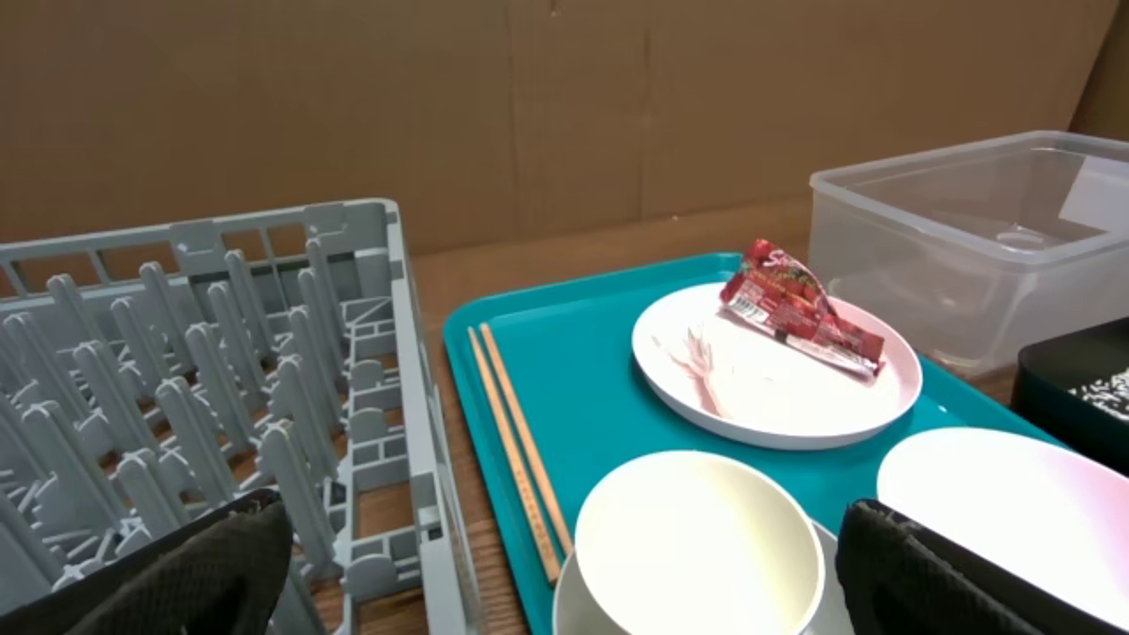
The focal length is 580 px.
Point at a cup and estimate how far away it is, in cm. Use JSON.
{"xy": [697, 537], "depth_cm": 18.7}
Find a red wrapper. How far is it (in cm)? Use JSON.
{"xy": [803, 307], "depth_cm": 42.0}
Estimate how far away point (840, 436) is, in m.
0.32
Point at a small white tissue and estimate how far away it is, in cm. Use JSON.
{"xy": [697, 360], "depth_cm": 40.8}
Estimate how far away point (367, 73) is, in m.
0.50
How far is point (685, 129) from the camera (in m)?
0.63
